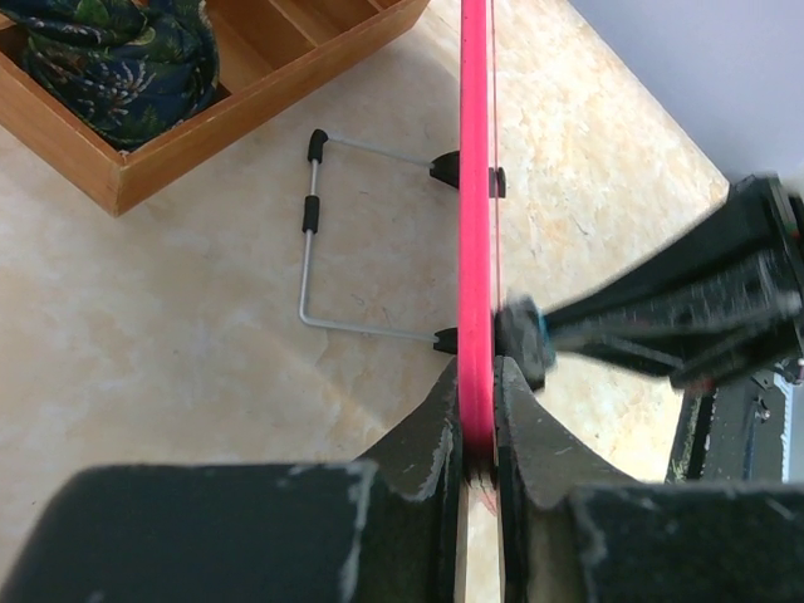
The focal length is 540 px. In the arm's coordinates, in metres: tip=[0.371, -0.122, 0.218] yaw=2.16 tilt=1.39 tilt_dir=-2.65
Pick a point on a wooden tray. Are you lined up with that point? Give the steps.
Wooden tray: pixel (290, 40)
Where the gripper would land, going straight down: (305, 485)
Offset right in the picture: about -0.067 m
Offset up in the picture: about 0.295 m
Picture right, in the arm's axes = (cos(yaw), sin(yaw)) = (cos(2.16), sin(2.16)) = (-0.556, 0.831)
Picture up, in the arm's axes = (-sin(yaw), cos(yaw)) = (-0.831, -0.556)
Move = offset right * picture right + offset up * picture up = -0.067 * (-0.556, 0.831) + 0.295 * (-0.831, -0.556) = (-0.208, -0.220) m
New position = tip + move = (0.371, -0.122) + (-0.208, -0.220) = (0.163, -0.342) m
Distance to move = sqrt((-0.208)^2 + (-0.220)^2) = 0.303 m
Lined up (within 0.02 m)? 0.303 >= 0.02, so no
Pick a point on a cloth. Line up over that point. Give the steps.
Cloth: pixel (119, 55)
Where the gripper would land, going straight down: (305, 485)
Offset right in the picture: about -0.143 m
Offset up in the picture: about 0.188 m
Picture right, in the arm's axes = (cos(yaw), sin(yaw)) = (cos(2.16), sin(2.16)) = (-0.556, 0.831)
Picture up, in the arm's axes = (-sin(yaw), cos(yaw)) = (-0.831, -0.556)
Move = offset right * picture right + offset up * picture up = -0.143 * (-0.556, 0.831) + 0.188 * (-0.831, -0.556) = (-0.077, -0.223) m
New position = tip + move = (0.371, -0.122) + (-0.077, -0.223) = (0.294, -0.345) m
Distance to move = sqrt((-0.077)^2 + (-0.223)^2) = 0.236 m
Lined up to begin with (within 0.02 m)? 0.236 >= 0.02, so no
